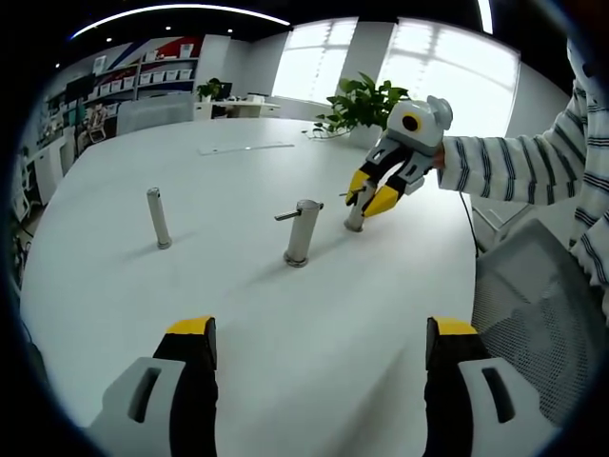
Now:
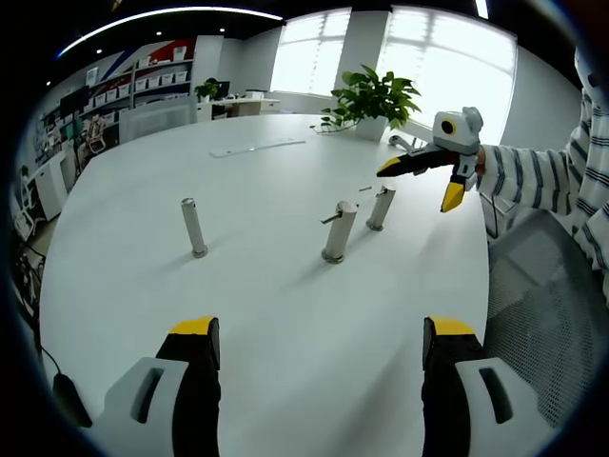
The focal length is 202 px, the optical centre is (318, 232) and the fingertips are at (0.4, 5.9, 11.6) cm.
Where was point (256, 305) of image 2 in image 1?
[208, 301]
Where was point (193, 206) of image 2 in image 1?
[158, 195]
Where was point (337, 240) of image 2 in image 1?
[298, 241]
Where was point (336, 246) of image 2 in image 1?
[298, 247]
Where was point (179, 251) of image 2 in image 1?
[144, 242]
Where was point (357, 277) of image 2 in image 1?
[322, 281]
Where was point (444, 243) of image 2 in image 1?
[429, 250]
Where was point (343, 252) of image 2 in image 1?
[306, 255]
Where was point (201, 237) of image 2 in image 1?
[166, 228]
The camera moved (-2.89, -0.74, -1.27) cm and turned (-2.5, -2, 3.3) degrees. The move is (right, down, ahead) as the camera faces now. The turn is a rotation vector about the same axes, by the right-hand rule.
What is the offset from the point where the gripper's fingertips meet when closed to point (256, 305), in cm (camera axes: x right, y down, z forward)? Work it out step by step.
In image 1: (208, 301)
Lens distortion: too large to triangulate
Estimated depth: about 15.9 cm
Right of the camera: about -5.3 cm
Down from the camera: about 6.2 cm
From the fingertips = (right, down, depth) - fingertips = (-5.3, 6.2, 15.9) - (0.4, 5.9, 11.6) = (-5.7, 0.3, 4.3) cm
Is that point where the fingertips would close? no
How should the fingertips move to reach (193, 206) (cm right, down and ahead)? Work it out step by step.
In image 1: (158, 195)
Lens distortion: too large to triangulate
Estimated depth: about 15.5 cm
Right of the camera: about -11.1 cm
Down from the camera: about -2.4 cm
From the fingertips = (right, down, depth) - fingertips = (-11.1, -2.4, 15.5) - (0.4, 5.9, 11.6) = (-11.5, -8.3, 3.9) cm
Is that point where the fingertips would close? no
